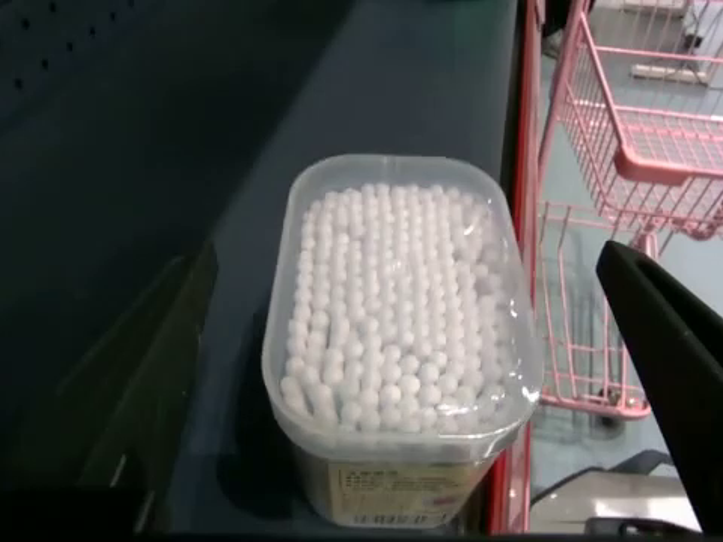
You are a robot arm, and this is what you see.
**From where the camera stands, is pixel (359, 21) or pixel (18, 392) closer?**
The nearer one is pixel (18, 392).

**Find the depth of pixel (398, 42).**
Pixel (398, 42) sits about 370 mm away.

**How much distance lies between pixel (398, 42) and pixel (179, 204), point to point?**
Looks like 214 mm.

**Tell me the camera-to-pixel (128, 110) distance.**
Roughly 313 mm from the viewpoint.

